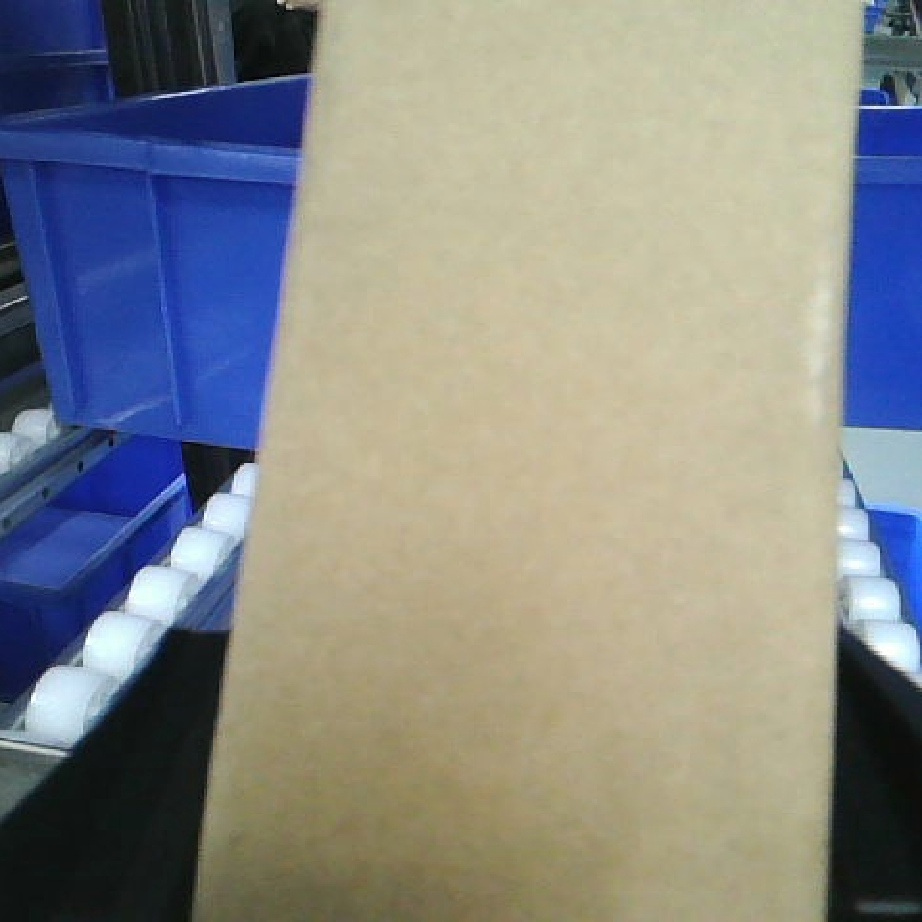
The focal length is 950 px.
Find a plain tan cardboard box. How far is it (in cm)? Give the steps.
Position in the image: (531, 677)
Edges: (263, 449), (835, 473)
Size in the image = √((835 − 263)² + (473 − 449)²) = 573 px
True size ≈ 4.7 cm
Depth = focal length × true size / size in the image = 950 × 4.7 / 573 = 7.8 cm
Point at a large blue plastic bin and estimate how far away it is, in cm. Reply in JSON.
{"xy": [150, 202], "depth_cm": 48.1}
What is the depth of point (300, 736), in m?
0.08
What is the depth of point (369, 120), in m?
0.08
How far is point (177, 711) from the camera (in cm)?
8.7
